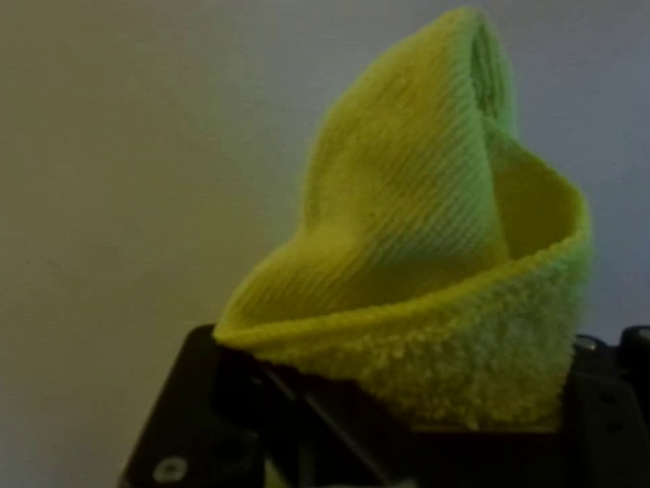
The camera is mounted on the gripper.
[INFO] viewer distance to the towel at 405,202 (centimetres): 11.0
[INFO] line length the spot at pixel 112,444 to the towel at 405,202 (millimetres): 154
